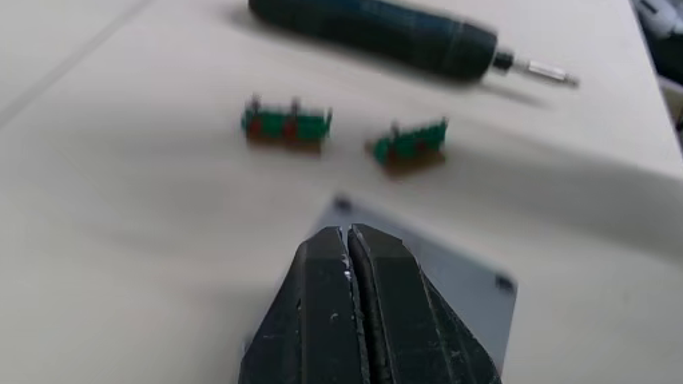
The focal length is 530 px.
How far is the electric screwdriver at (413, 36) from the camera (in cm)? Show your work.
Real size ≈ 3.7 cm
Endpoints: (406, 63), (421, 11)
Size in the image = √((421 − 406)² + (63 − 11)²) = 54 px
Depth = focal length × real size ÷ size in the image = 530 × 3.7 ÷ 54 = 36.3 cm
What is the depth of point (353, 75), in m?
0.362
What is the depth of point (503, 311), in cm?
18.3
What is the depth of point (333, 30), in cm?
36.6
